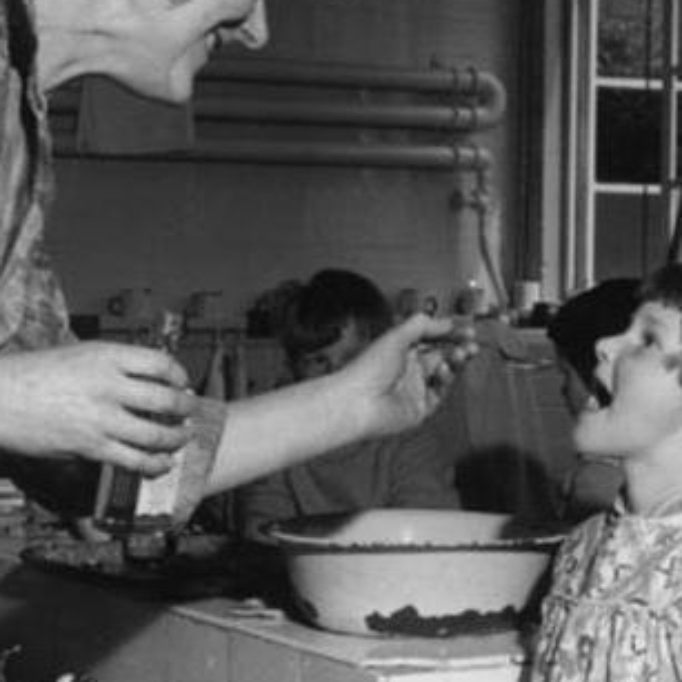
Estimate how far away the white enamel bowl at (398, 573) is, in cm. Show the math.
Endpoints: (271, 546), (563, 533)
Real span ≈ 35.7 cm
Apparent span = √((563 − 271)² + (546 − 533)²) = 292 px
Focal length ≈ 2040 px
Distance = focal length × real span / apparent span = 2040 × 35.7 / 292 = 249.4 cm
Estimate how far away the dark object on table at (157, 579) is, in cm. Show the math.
Endpoints: (22, 563), (280, 563)
Real span ≈ 37.7 cm
Apparent span = 280 − 22 = 258 px
Distance = focal length × real span / apparent span = 2040 × 37.7 / 258 = 298.1 cm
